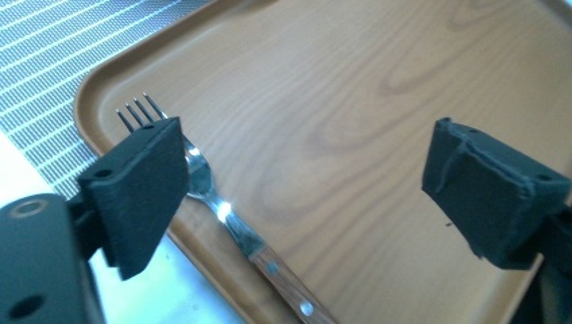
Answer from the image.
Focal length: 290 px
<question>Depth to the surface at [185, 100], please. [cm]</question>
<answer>17.7 cm</answer>
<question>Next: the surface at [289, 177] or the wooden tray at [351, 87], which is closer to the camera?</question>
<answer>the surface at [289, 177]</answer>
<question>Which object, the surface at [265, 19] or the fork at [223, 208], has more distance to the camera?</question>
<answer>the surface at [265, 19]</answer>
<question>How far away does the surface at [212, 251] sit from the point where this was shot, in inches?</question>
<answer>6.1 in</answer>
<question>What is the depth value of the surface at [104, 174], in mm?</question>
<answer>68 mm</answer>
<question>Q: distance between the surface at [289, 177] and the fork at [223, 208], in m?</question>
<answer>0.042 m</answer>
